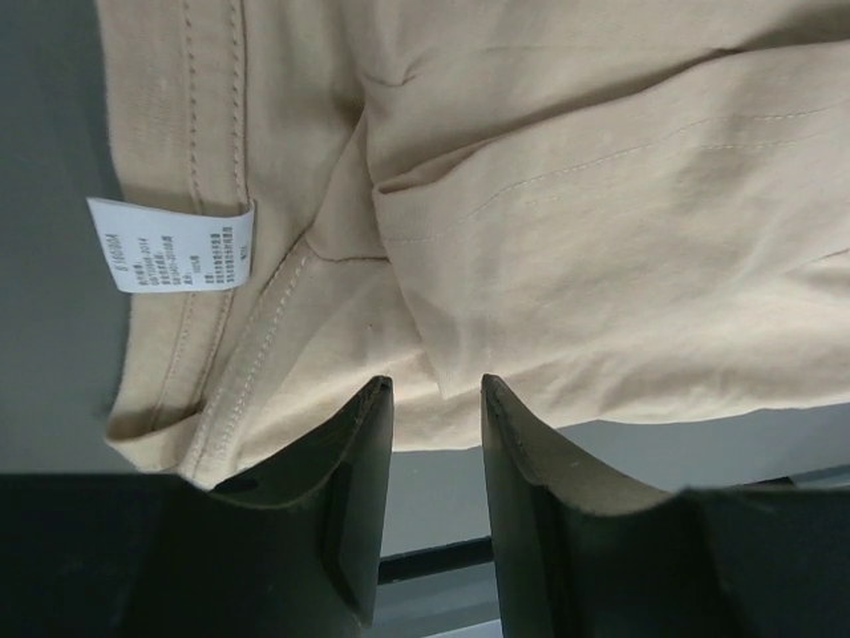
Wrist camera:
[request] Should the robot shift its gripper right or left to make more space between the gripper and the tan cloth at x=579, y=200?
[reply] Left
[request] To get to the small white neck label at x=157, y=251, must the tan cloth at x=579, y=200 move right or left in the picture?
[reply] Left
